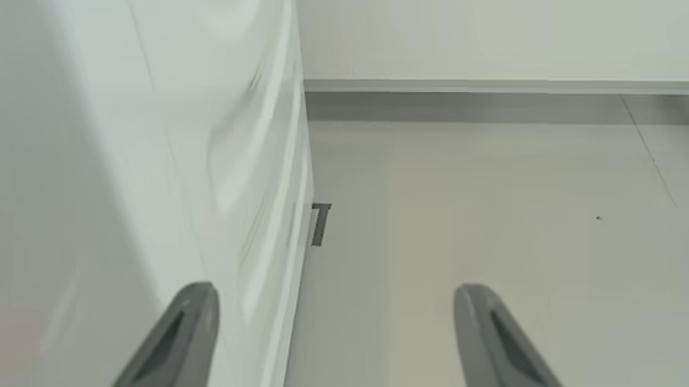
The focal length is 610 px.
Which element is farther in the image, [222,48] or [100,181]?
[222,48]

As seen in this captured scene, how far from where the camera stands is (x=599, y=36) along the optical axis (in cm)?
89.8

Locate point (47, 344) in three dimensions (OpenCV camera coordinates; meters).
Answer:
(-0.152, 0.075, 0.288)

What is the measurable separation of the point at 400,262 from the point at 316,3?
38.8 centimetres

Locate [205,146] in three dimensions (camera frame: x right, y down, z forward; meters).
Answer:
(-0.080, -0.026, 0.340)

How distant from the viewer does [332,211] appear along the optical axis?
2.740ft

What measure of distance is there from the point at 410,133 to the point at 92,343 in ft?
2.492

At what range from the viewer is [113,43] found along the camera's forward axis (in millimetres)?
228

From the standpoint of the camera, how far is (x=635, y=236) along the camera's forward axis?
77.5cm

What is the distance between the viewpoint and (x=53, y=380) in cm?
30.7

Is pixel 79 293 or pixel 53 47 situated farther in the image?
pixel 79 293

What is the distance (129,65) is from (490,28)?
73.4 cm

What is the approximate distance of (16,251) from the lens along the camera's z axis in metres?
0.249

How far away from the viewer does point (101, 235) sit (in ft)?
0.800

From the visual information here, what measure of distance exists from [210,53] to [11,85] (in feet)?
0.533

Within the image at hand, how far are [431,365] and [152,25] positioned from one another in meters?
0.465

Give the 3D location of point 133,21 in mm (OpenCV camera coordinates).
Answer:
(-86, -68, 247)

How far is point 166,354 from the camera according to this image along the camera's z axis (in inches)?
3.49

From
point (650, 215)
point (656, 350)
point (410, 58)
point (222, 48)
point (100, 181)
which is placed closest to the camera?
point (100, 181)

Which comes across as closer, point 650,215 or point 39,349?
point 39,349

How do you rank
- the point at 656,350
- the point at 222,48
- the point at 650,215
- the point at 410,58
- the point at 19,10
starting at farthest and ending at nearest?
the point at 410,58 > the point at 650,215 > the point at 656,350 > the point at 222,48 > the point at 19,10

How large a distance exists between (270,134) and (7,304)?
29.1 centimetres

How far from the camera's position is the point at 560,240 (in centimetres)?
77.5
